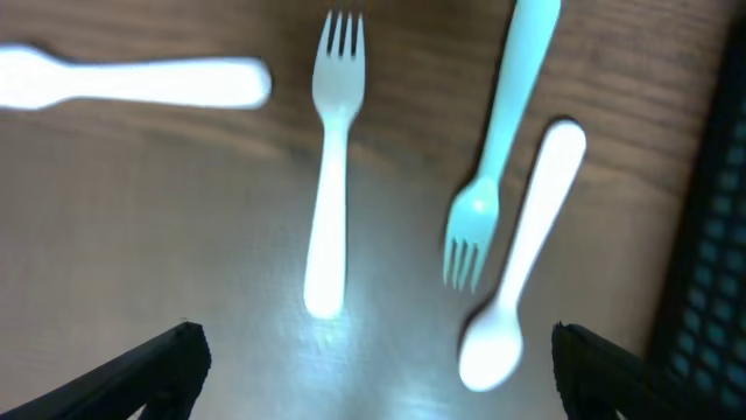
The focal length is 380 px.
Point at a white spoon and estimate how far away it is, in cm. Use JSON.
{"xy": [493, 340], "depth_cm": 21.6}
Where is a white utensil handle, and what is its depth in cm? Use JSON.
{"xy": [324, 264], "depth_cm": 20.9}
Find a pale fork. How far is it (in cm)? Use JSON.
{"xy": [474, 208], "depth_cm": 20.4}
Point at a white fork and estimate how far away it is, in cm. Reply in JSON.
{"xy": [340, 68], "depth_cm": 19.0}
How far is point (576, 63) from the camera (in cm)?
19.8
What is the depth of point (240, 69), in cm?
19.1
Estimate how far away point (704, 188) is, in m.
0.20
